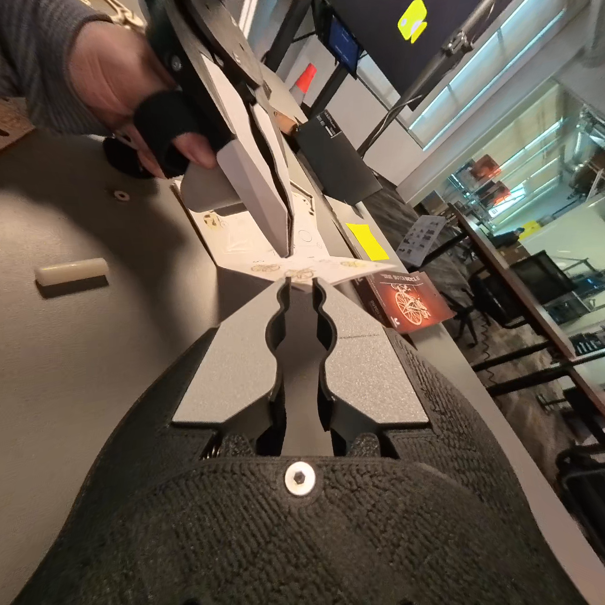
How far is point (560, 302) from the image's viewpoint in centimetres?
497.7

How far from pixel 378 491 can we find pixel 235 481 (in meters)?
0.028

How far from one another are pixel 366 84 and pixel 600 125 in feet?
13.402

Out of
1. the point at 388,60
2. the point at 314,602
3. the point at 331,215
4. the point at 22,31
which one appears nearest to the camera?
the point at 314,602

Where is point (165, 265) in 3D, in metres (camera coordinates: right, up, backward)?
(-0.093, 0.025, -0.172)

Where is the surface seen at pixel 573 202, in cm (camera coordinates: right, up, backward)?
(510.1, 188.4, -478.1)

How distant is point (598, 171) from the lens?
4.612 meters

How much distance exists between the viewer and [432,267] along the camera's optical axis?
3.566 m

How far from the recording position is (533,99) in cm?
382.5

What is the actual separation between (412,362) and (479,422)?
0.073 ft

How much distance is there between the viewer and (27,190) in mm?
142

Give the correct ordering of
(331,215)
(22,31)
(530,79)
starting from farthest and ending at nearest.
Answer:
(530,79) > (331,215) > (22,31)

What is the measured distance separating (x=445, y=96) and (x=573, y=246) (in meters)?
3.531

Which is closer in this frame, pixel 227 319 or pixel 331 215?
pixel 227 319

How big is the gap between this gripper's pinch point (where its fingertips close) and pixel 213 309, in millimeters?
68

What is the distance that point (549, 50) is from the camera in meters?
3.506

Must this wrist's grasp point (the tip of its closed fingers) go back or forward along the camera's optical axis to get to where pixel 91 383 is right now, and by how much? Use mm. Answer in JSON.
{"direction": "back", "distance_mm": 38}

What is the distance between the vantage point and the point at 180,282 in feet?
0.561

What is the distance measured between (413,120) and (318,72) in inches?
83.28

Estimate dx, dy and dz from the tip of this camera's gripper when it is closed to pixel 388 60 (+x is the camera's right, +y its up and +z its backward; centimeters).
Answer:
(52.2, 144.7, -138.2)

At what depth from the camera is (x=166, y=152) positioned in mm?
140

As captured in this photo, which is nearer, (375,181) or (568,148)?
(375,181)

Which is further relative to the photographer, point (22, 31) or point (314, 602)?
point (22, 31)

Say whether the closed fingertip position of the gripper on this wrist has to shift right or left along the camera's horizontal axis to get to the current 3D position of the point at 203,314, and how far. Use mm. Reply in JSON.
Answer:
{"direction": "left", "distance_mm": 66}

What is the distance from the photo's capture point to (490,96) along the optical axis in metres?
3.970

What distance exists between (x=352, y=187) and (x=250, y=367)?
504 mm

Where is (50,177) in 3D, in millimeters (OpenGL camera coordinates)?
(-154, 76, -155)
